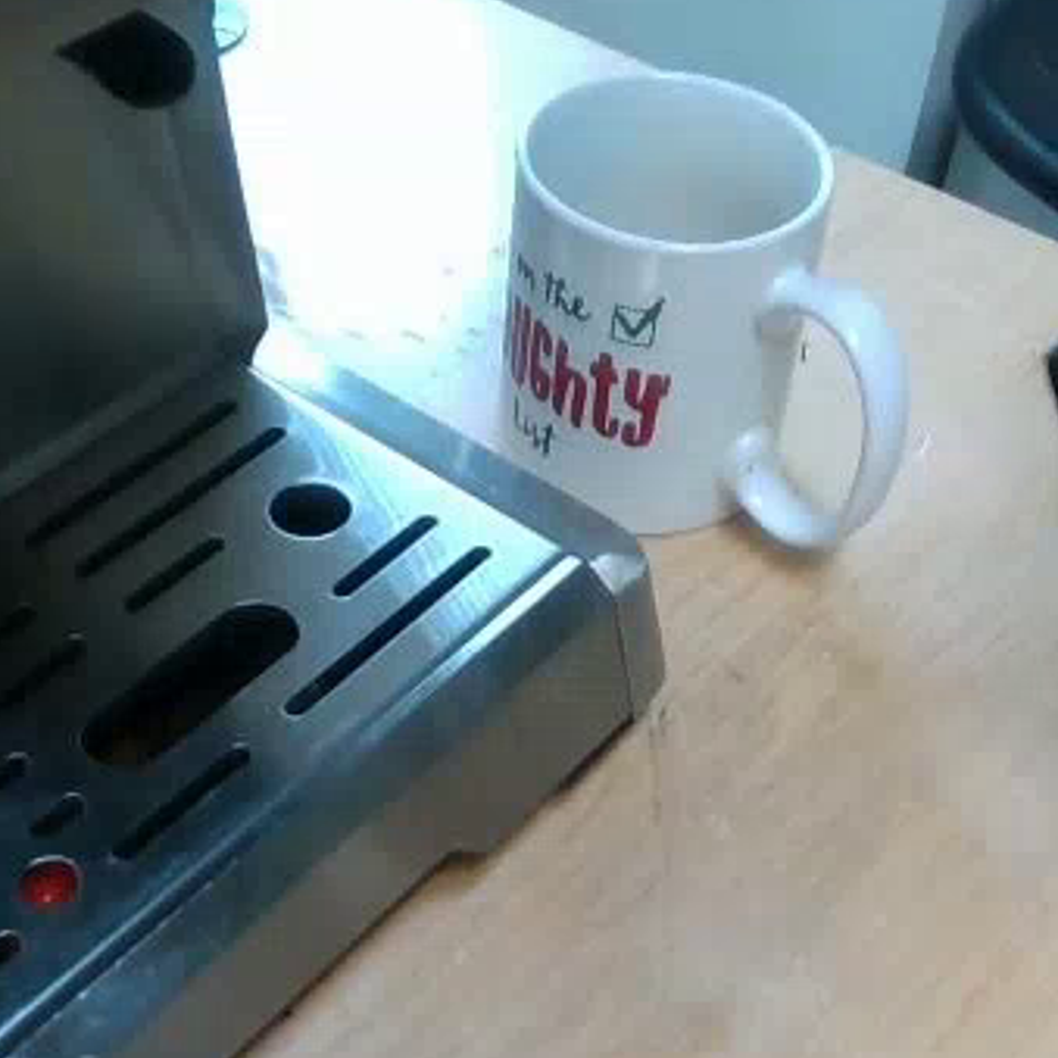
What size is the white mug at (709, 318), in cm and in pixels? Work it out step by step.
Actual size ≈ 11.6 cm
Edges: (696, 525), (725, 82)
Size in the image = √((725 - 696)² + (525 - 82)²) = 444 px
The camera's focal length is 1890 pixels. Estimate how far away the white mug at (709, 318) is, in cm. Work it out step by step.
Depth = focal length · actual size / size in the image = 1890 · 11.6 / 444 = 49.4 cm
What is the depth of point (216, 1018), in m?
0.36
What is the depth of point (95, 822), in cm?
36.7
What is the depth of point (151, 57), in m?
0.32
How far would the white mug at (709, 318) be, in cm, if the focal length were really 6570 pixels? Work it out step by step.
Depth = focal length · actual size / size in the image = 6570 · 11.6 / 444 = 171.6 cm
